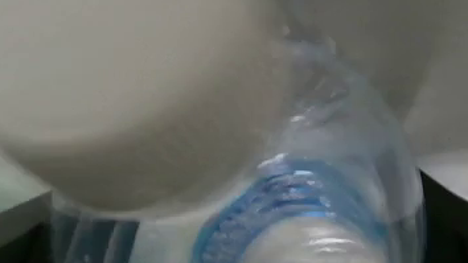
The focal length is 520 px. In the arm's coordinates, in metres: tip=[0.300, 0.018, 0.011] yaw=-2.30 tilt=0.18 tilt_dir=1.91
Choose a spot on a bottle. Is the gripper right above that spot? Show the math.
Bottle: pixel (237, 225)
Going straight down, the gripper lands at: (261, 155)
Error right in the picture ≈ -0.002 m
Error up in the picture ≈ 0.014 m, after correcting for the viewing angle (in raw pixels, the point is below the landing spot)
Picture right, in the arm's axes = (cos(yaw), sin(yaw)) = (cos(-2.30), sin(-2.30)) = (-0.666, -0.746)
Picture up, in the arm's axes = (-sin(yaw), cos(yaw)) = (0.746, -0.666)
Move = error right · picture right + error up · picture up = -0.002 · (-0.666, -0.746) + 0.014 · (0.746, -0.666) = (0.012, -0.008) m
New position = tip + move = (0.300, 0.018) + (0.012, -0.008) = (0.312, 0.010) m
Length of the move = √(0.012² + (-0.008)²) = 0.014 m
Lined up (within 0.02 m)? 0.014 < 0.02, so yes
